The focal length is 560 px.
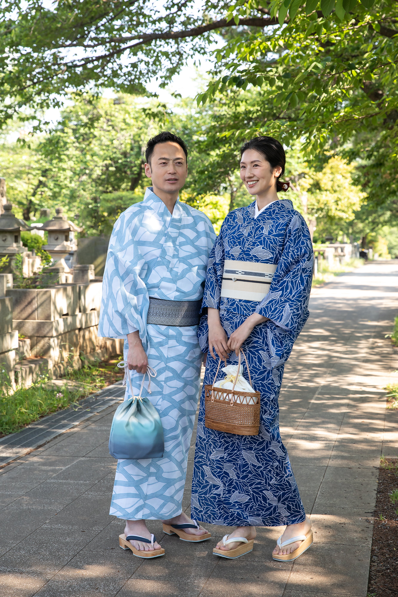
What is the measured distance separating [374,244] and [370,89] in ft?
173

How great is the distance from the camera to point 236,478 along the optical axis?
8.96ft

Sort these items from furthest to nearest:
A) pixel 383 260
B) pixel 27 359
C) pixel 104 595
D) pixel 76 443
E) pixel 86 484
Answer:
pixel 383 260, pixel 27 359, pixel 76 443, pixel 86 484, pixel 104 595

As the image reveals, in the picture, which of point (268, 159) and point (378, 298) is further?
point (378, 298)

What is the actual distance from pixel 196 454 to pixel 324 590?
2.77 ft

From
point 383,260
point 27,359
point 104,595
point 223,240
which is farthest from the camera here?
point 383,260

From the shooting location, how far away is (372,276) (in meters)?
25.8

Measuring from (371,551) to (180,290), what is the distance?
1592 millimetres

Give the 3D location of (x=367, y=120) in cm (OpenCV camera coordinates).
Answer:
(187, -197, 623)

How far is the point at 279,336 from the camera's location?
2658 mm

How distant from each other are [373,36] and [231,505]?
5672 millimetres

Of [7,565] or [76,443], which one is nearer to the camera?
[7,565]

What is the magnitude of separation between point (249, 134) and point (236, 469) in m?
4.65

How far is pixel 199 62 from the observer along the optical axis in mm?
9773

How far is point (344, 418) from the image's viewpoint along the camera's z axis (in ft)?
16.5

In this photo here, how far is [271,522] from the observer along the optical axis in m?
2.73

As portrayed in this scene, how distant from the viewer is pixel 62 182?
2572 centimetres

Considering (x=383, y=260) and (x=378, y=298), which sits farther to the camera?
(x=383, y=260)

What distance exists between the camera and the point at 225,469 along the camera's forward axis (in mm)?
2748

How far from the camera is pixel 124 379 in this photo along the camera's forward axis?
290 centimetres

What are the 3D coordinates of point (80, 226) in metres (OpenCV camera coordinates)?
(-5.39, -3.29, 25.42)

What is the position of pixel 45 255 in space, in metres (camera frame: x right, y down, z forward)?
(-2.72, -0.76, 9.94)

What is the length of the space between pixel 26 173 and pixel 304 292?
93.2ft
